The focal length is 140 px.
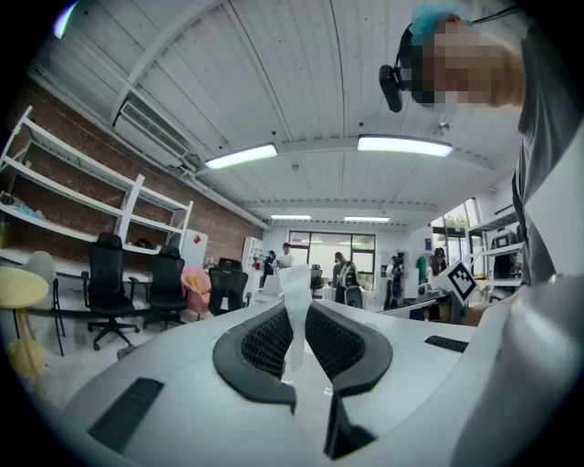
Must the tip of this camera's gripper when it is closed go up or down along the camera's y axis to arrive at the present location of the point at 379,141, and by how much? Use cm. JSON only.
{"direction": "up", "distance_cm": 100.4}

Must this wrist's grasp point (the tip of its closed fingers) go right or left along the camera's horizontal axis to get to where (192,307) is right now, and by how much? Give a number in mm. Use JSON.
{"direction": "left", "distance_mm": 1578}

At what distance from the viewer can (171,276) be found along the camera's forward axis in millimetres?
1577

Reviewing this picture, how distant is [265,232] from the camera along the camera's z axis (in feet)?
18.36

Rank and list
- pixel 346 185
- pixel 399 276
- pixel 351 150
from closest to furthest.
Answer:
pixel 351 150 → pixel 346 185 → pixel 399 276

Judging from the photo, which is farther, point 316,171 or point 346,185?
point 346,185

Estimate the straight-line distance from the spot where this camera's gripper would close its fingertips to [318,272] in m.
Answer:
5.04

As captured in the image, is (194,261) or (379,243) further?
(379,243)

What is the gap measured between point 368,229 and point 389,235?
821mm

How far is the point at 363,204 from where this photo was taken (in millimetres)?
3222

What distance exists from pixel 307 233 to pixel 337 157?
11.645 ft

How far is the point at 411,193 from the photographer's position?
2.54 m

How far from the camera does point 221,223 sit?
363.9 centimetres

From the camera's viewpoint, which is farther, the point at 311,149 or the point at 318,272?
the point at 318,272

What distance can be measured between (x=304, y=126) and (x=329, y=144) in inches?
16.14

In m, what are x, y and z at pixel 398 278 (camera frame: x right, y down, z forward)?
(2.971, 1.330, 3.364)

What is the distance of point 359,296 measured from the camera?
2049 millimetres

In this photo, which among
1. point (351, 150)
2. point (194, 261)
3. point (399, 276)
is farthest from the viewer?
point (399, 276)

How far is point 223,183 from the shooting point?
10.192 ft

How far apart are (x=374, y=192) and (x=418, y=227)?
9.041 ft

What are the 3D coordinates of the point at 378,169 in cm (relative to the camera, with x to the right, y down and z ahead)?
(144.0, -111.9, 208.2)

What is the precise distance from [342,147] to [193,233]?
2816mm

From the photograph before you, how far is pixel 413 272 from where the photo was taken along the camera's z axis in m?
3.58

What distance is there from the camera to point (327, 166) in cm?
227.1

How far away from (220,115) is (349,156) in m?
1.97

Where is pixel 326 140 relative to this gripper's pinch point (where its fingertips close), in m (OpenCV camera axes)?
(0.401, -1.299, 1.530)

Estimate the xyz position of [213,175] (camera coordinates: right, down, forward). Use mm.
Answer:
(-1875, -1319, 2759)
